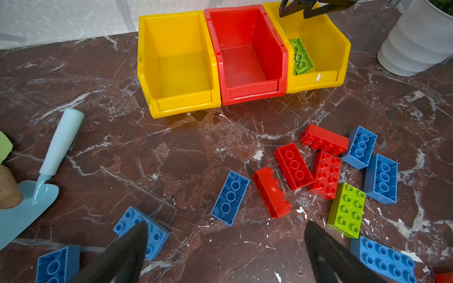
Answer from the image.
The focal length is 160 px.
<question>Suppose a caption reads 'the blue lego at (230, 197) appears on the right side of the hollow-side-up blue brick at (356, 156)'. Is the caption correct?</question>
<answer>no</answer>
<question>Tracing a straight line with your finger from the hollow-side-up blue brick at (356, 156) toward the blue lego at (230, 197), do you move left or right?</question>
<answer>left</answer>
